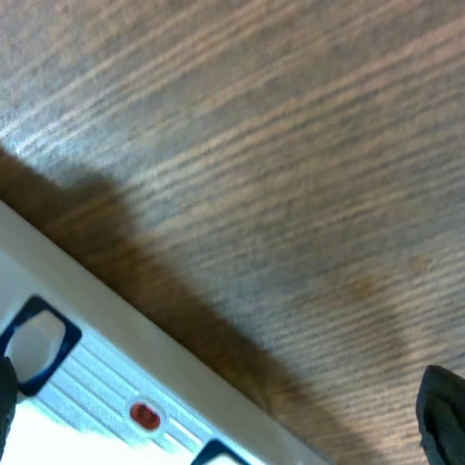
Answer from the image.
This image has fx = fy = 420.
To be in line with the switch at (34, 341), the fingertips should slide 42 millimetres left.
The photo places the switch at (34, 341) at a depth of 97 millimetres.
The vertical component of the switch at (34, 341)'s offset from the gripper axis, in the wrist image, is 7 millimetres up.
